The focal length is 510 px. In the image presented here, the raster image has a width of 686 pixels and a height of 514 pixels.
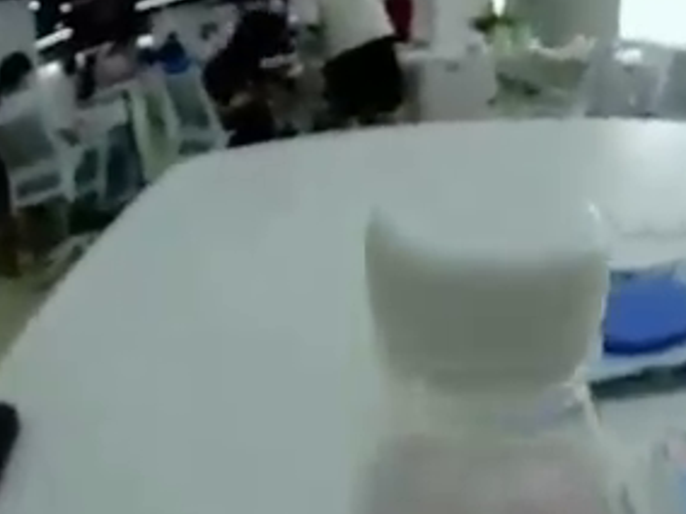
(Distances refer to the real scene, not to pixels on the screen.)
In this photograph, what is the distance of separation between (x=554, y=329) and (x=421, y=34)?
19.658 feet

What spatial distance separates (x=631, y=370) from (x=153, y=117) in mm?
3393

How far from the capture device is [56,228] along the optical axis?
8.718 ft

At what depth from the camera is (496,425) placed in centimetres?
6.6

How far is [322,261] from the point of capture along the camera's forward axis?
18.38 inches

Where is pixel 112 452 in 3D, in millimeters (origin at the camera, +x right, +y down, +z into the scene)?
(-149, 109, 279)

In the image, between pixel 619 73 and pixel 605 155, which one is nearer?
pixel 605 155

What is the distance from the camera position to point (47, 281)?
2721mm

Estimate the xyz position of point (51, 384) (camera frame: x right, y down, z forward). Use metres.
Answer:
(-0.241, 0.086, 0.357)

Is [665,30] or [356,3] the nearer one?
[356,3]

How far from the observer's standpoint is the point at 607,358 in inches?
10.76

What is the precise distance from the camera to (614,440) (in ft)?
0.732

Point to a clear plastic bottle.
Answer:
[486,503]

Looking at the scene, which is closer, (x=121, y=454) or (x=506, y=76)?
(x=121, y=454)

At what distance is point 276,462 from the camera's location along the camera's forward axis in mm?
254

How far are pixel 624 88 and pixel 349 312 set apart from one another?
8.912 ft

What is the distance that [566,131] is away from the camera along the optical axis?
87.6cm

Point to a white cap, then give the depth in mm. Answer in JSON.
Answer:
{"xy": [481, 285], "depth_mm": 60}

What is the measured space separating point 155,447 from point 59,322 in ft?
0.825
